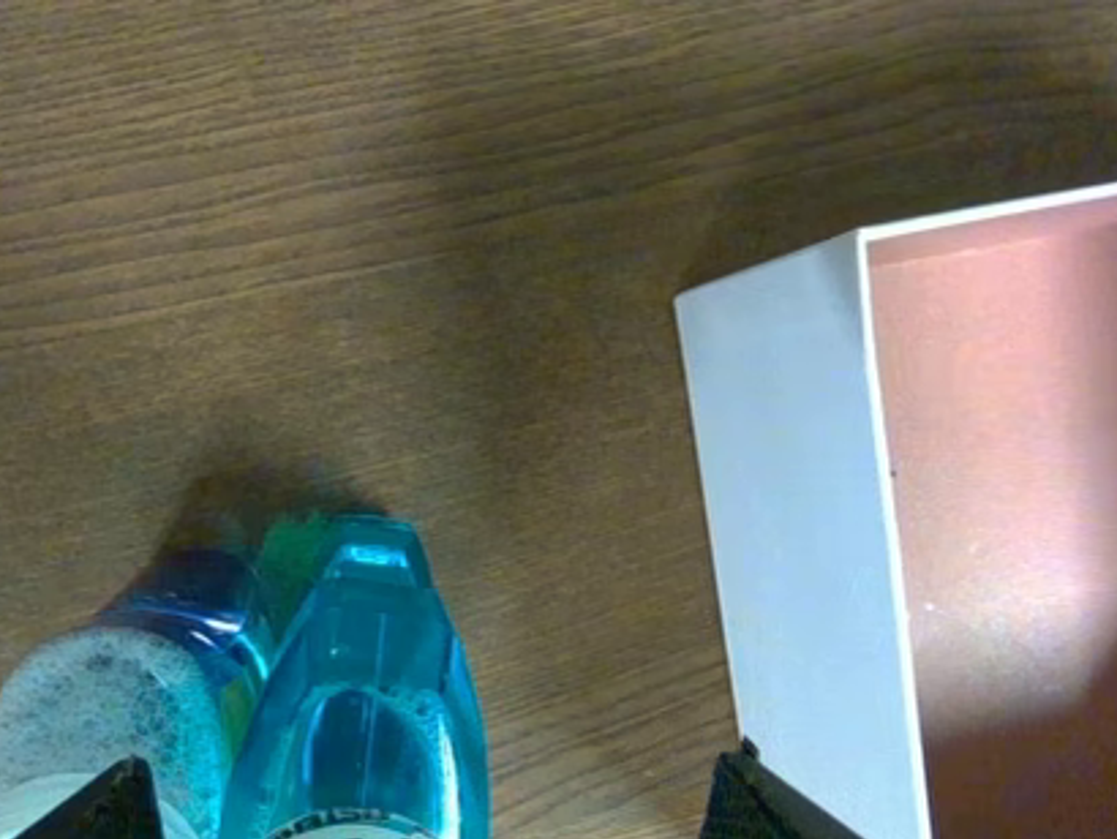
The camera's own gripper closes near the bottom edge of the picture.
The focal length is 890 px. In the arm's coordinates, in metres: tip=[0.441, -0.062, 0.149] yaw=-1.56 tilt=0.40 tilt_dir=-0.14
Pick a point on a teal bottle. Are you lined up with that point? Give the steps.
Teal bottle: at (358, 764)
Going straight down, the gripper lands at: (423, 744)
Offset right in the picture ≈ -0.008 m
Offset up in the picture ≈ -0.001 m
Picture right, in the arm's axes = (cos(yaw), sin(yaw)) = (cos(-1.56), sin(-1.56)) = (0.011, -1.000)
Picture up, in the arm's axes = (-sin(yaw), cos(yaw)) = (1.000, 0.011)
Move = offset right · picture right + offset up · picture up = -0.008 · (0.011, -1.000) + (-0.001) · (1.000, 0.011) = (-0.001, 0.008) m
Target = tip + move = (0.441, -0.062) + (-0.001, 0.008) = (0.440, -0.054) m
Distance to move = √((-0.001)² + 0.008²) = 0.008 m
Lined up (within 0.02 m)? 0.008 < 0.02, so yes
